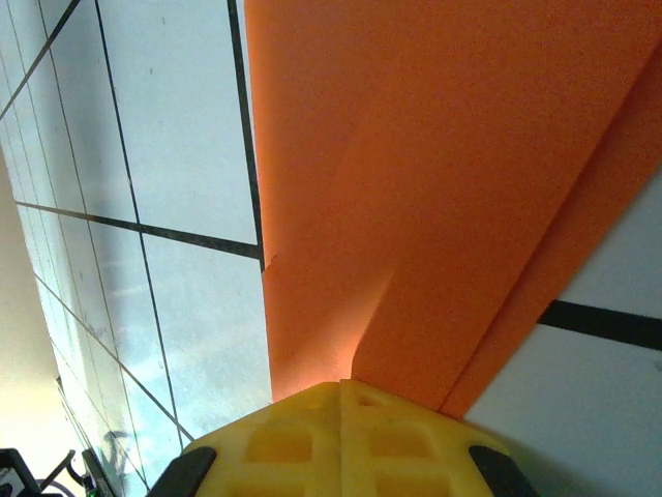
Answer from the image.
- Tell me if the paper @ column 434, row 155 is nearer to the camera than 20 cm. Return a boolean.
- True
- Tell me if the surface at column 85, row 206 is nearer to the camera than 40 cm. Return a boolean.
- True
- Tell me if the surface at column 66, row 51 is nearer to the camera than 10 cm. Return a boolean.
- False
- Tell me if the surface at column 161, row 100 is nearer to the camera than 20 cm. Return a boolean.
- True
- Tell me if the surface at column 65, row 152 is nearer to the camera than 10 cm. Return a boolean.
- False
